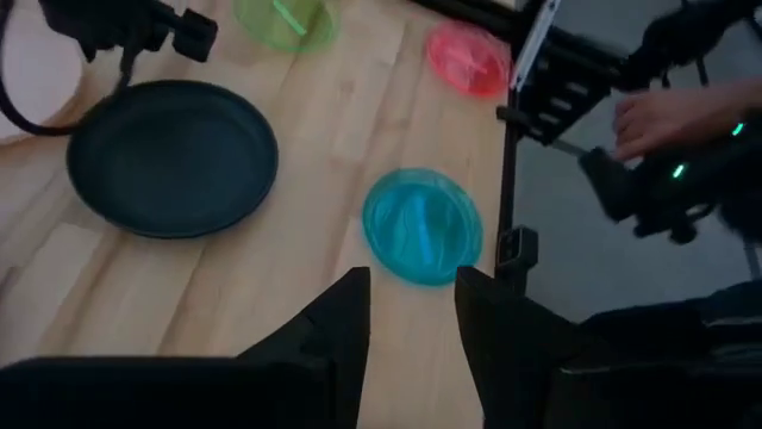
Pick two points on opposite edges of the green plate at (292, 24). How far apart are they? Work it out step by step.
Actual size ≈ 13.8 cm
Edges: (244, 26), (337, 26)
Apparent size = 337 - 244 = 93 px
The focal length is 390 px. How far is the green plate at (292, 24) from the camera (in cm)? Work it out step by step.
Distance from the camera = focal length × actual size / apparent size = 390 × 13.8 / 93 = 57.9 cm
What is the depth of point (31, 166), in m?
0.38
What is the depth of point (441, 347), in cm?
43.6
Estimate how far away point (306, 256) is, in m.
0.43
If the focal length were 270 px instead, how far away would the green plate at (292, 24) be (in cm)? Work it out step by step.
Distance from the camera = focal length × actual size / apparent size = 270 × 13.8 / 93 = 40.1 cm
